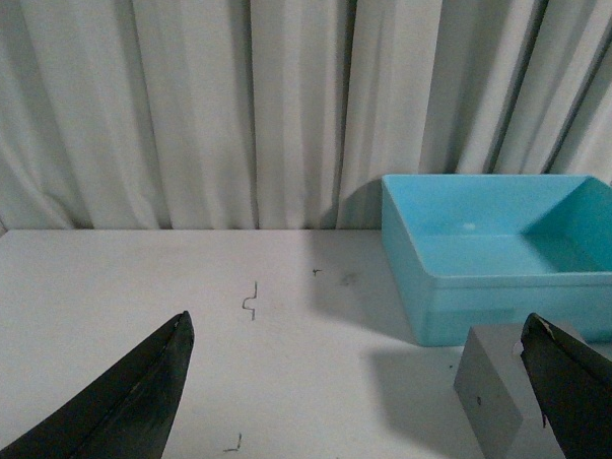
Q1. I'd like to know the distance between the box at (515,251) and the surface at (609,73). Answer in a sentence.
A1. The segment joining the box at (515,251) and the surface at (609,73) has a length of 25.6 centimetres.

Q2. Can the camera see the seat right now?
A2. No

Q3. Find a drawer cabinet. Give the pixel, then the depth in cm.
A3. I'd need a view that shows the drawer cabinet, and this one doesn't.

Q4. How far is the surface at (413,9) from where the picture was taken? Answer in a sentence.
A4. From the viewpoint of this photo, the surface at (413,9) is 45.7 centimetres away.

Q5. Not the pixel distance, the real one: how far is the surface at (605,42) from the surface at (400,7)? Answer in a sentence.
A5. In the real scene, the surface at (605,42) and the surface at (400,7) are separated by 27.1 centimetres, point to point.

